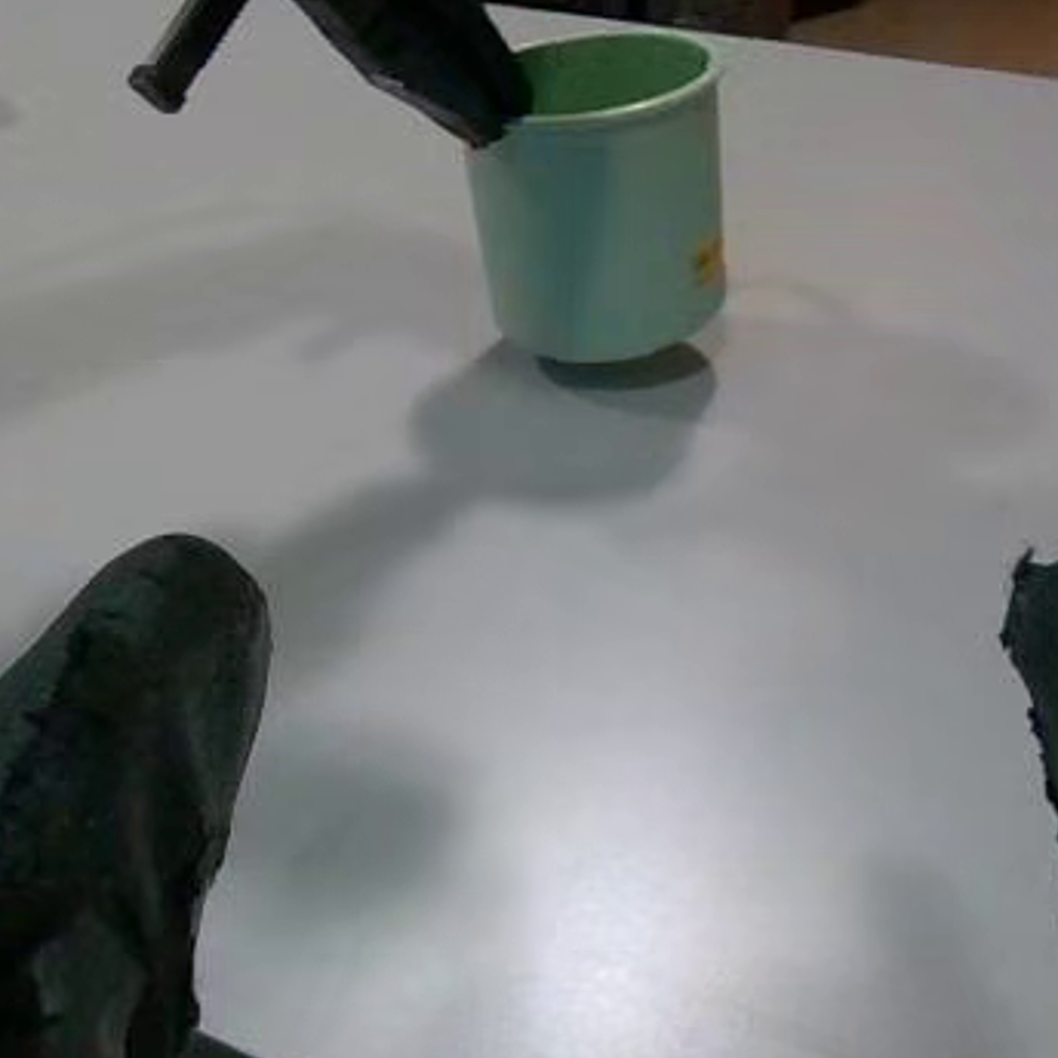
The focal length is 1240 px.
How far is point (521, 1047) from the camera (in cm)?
21.8
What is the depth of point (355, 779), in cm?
26.6
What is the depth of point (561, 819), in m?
0.259
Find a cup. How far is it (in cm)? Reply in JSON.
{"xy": [601, 186], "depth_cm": 34.8}
